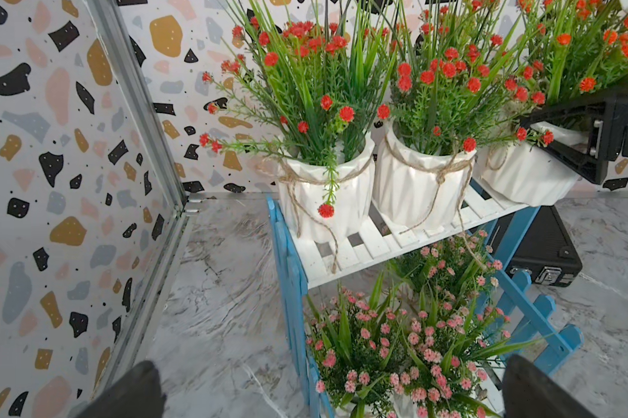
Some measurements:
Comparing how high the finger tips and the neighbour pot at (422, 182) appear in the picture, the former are lower.
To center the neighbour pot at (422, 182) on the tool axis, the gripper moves 3.2 inches right and 1.9 inches down.
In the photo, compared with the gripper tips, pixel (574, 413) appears lower.
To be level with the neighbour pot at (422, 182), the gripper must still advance 8.1 inches.
